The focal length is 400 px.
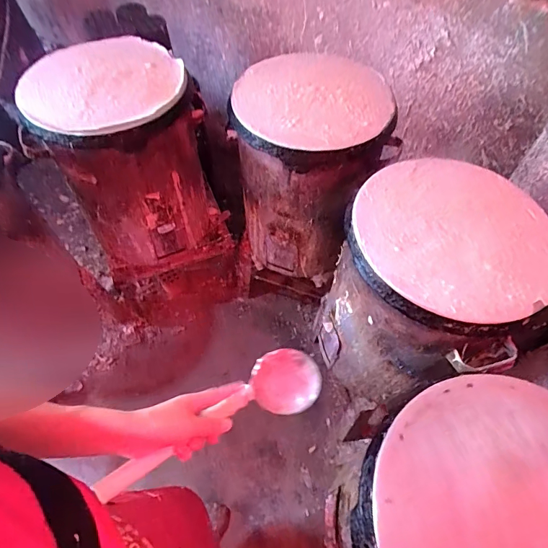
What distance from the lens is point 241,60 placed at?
216.9cm

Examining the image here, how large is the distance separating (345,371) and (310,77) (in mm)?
764

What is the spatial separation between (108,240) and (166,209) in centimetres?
23.8

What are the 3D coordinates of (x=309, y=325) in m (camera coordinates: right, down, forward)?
(0.143, 0.206, 1.608)

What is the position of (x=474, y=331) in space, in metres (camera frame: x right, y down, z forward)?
(0.332, 0.095, 0.664)

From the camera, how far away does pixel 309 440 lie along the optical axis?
4.526 feet

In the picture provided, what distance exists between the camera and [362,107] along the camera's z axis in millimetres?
972

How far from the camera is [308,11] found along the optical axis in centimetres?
163.0

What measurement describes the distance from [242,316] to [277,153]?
0.862 metres

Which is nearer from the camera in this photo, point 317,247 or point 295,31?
point 317,247

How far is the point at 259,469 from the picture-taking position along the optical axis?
136.8cm

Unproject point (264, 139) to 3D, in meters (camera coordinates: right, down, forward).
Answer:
(-0.020, -0.298, 0.892)

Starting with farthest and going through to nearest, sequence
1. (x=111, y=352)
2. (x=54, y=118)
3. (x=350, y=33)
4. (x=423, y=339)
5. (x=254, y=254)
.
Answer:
(x=350, y=33), (x=111, y=352), (x=254, y=254), (x=54, y=118), (x=423, y=339)

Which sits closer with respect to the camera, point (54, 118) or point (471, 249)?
point (471, 249)

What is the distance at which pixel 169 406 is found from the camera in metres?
0.434

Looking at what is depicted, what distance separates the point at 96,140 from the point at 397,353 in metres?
0.778

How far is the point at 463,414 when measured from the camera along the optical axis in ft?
1.880

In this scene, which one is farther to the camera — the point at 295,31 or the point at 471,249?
the point at 295,31

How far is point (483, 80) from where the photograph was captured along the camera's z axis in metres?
1.353

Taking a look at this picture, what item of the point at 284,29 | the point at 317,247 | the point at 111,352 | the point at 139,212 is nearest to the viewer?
the point at 139,212

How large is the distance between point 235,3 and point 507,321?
2.302m

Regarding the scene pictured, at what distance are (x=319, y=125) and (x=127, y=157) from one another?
0.450m

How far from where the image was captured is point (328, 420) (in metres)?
1.395
